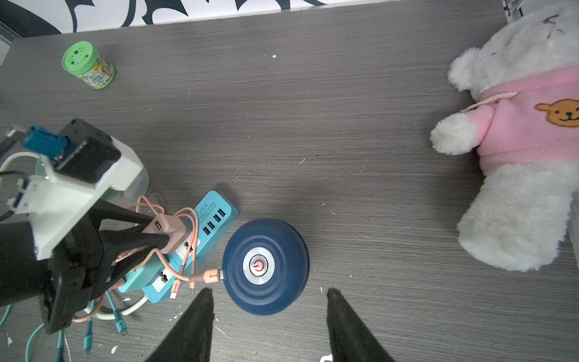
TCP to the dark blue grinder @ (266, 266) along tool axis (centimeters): 7
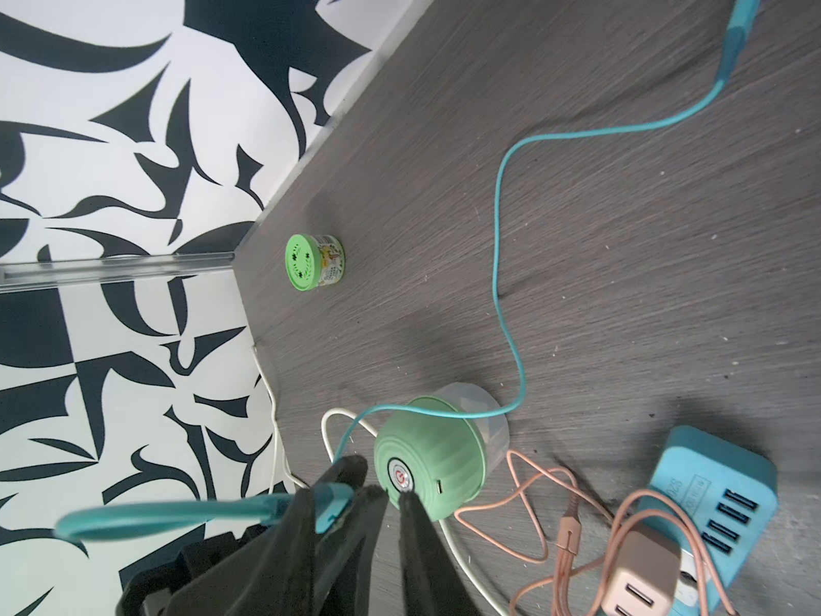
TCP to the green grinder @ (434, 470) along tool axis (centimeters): 11
